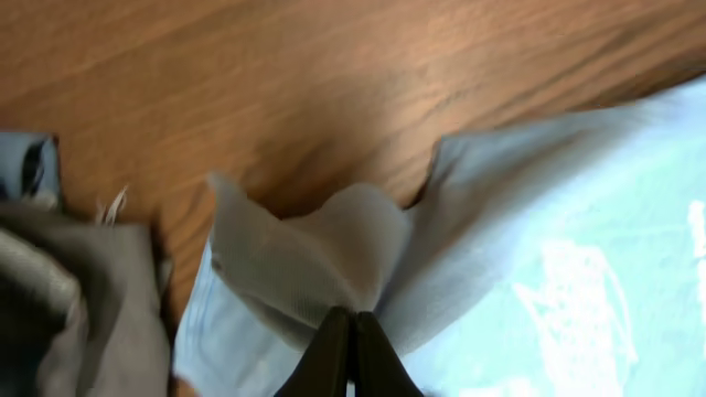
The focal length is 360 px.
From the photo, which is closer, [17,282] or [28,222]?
[17,282]

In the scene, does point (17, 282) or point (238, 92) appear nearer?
point (17, 282)

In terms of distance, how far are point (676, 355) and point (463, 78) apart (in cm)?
21.7

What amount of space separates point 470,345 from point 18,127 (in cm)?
31.7

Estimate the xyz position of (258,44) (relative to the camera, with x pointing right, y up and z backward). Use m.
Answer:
(-0.056, 0.090, -0.208)

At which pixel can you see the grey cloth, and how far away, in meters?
(66, 288), 0.166 meters

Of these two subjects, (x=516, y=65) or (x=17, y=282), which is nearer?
(x=17, y=282)

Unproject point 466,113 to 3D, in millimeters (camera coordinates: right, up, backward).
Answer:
(65, 50, -208)

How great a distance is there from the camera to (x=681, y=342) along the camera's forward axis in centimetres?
22.0

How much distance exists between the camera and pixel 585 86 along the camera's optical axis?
0.202m

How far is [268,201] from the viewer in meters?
0.222

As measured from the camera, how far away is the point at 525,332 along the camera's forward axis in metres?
0.224

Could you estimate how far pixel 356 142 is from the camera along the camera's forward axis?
0.701 feet

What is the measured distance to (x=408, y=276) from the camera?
0.692ft

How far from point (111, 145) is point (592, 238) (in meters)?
0.300

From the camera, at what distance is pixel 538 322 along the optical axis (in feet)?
0.731

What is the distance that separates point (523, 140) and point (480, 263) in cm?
7.6

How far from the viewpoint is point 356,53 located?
206mm
